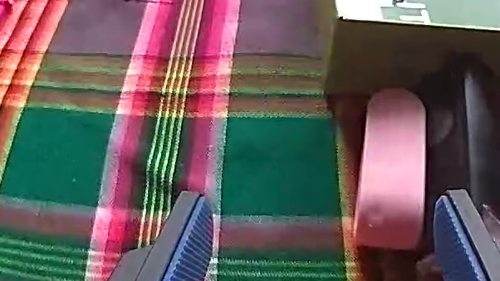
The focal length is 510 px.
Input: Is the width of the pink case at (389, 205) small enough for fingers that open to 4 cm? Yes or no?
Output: Yes.
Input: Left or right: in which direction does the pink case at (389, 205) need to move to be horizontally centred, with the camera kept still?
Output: left
